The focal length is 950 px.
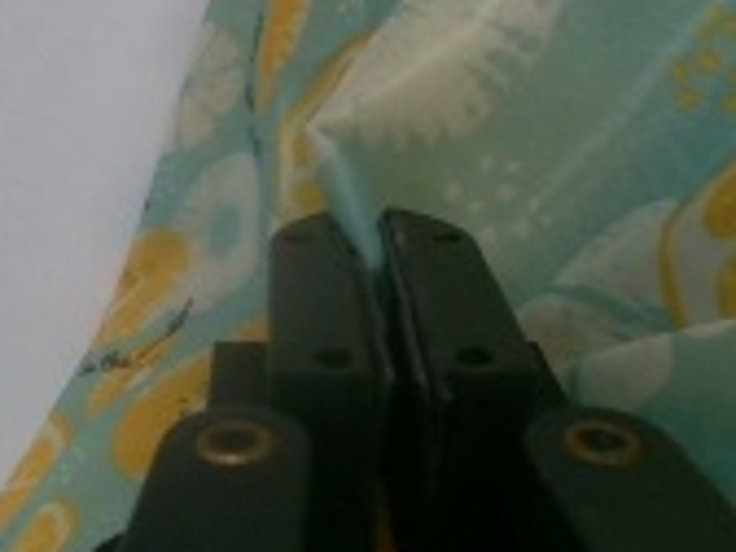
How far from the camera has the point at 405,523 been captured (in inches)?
3.49

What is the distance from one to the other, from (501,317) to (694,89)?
0.062 metres

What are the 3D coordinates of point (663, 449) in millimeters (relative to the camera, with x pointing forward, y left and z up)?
(75, -22, -13)

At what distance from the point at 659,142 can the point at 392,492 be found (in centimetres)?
6.9

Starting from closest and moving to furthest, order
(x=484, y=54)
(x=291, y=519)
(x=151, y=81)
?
(x=291, y=519) < (x=484, y=54) < (x=151, y=81)

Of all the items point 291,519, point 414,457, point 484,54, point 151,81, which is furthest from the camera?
point 151,81

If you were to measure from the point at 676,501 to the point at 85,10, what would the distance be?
26.3 cm

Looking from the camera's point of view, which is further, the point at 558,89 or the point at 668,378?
the point at 558,89

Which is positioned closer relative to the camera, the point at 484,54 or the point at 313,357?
the point at 313,357

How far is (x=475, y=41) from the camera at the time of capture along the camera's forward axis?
5.38 inches

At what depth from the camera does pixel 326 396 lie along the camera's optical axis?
0.266ft

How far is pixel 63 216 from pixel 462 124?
174 mm

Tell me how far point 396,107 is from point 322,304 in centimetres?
4.8

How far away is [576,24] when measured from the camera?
13.9cm

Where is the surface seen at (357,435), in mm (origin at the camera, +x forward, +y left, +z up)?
(82, 1, -13)

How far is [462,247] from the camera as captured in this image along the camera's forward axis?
10.5 centimetres

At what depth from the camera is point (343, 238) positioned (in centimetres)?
11.8

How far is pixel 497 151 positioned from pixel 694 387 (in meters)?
0.054

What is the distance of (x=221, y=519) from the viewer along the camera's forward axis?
0.064m

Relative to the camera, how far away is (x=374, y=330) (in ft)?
0.298

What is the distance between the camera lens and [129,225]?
28.4cm

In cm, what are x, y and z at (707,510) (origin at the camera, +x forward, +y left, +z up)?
(6.8, -2.3, -1.6)

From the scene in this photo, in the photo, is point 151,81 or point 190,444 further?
point 151,81
